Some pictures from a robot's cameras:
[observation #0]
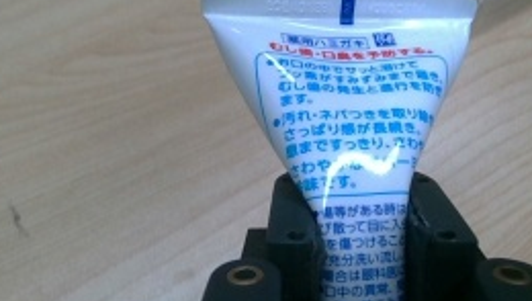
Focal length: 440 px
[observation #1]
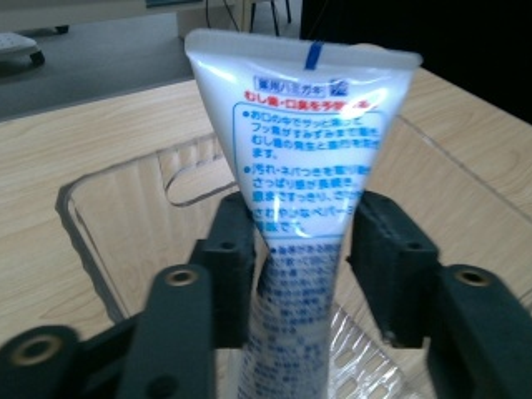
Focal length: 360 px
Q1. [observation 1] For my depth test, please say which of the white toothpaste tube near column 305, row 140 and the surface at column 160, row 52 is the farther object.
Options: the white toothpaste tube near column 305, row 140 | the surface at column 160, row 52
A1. the surface at column 160, row 52

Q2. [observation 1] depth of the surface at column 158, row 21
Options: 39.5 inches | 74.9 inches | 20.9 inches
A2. 74.9 inches

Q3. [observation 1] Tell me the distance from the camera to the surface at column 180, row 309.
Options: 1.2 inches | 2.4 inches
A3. 2.4 inches

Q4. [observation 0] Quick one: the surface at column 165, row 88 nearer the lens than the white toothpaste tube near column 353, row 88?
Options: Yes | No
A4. No

